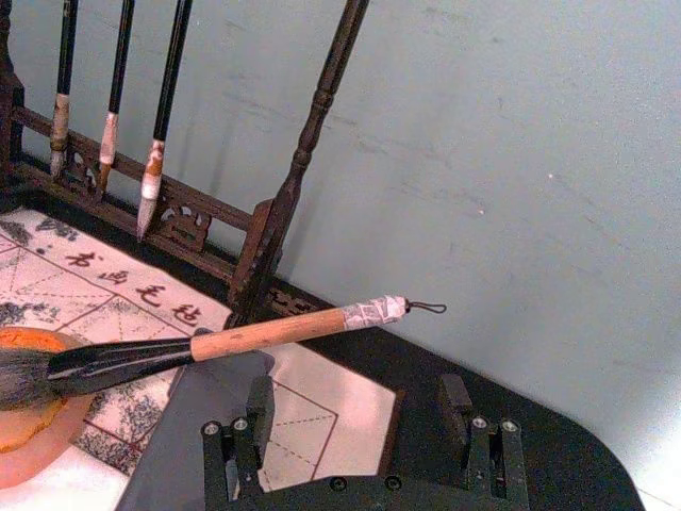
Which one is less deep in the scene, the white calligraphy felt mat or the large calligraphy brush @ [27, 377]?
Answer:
That's the large calligraphy brush.
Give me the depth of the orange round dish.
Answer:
The camera is 0.211 metres from the orange round dish.
